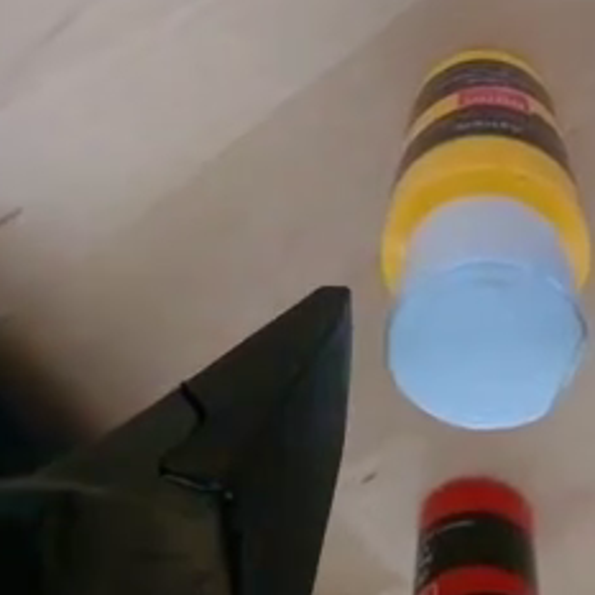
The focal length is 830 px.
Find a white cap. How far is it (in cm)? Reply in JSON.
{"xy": [483, 348], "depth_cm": 10.8}
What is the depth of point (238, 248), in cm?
21.8
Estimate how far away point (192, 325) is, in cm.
22.9
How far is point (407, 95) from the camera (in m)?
0.20
